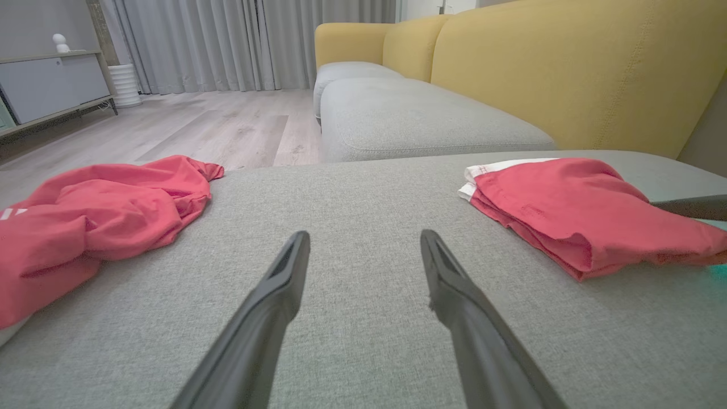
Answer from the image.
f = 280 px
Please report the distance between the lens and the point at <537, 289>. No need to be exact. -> ~20 cm.
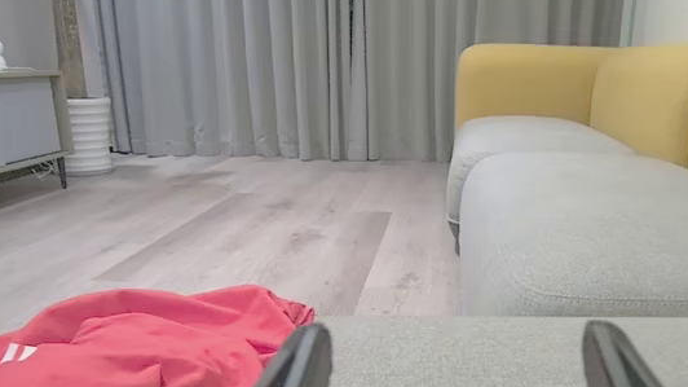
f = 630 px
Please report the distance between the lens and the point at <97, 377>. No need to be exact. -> ~30 cm.
